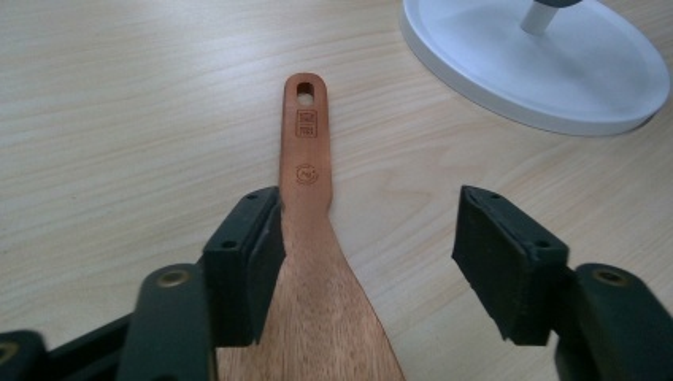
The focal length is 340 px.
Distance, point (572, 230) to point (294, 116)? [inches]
I'd say 6.1 inches.

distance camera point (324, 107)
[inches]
It's 7.4 inches away.

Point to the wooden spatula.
(311, 238)

